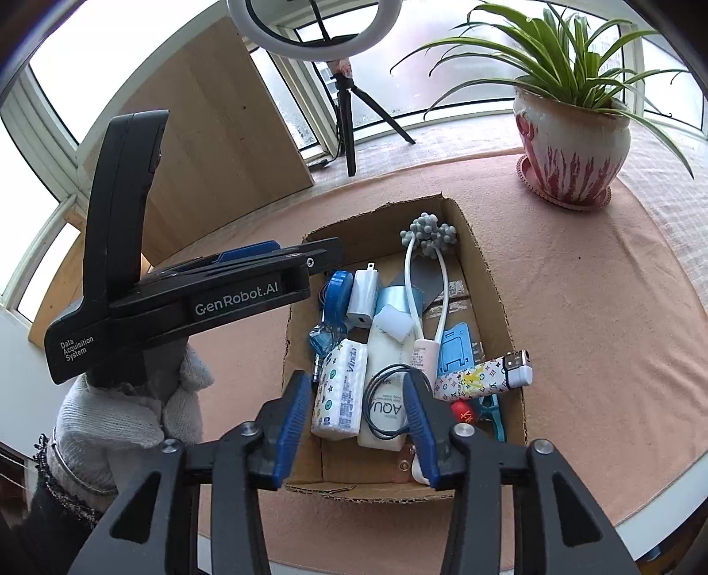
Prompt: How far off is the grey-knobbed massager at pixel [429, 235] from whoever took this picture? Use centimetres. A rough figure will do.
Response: 25 centimetres.

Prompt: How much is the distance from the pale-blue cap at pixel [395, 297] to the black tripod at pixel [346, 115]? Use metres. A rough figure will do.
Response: 0.35 metres.

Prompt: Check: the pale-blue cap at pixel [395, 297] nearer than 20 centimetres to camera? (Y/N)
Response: N.

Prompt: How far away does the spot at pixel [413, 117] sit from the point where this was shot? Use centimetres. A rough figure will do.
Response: 48 centimetres.

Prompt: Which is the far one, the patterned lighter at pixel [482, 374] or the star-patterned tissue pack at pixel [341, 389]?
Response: The star-patterned tissue pack.

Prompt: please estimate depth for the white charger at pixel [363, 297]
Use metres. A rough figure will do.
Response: 0.25 metres.

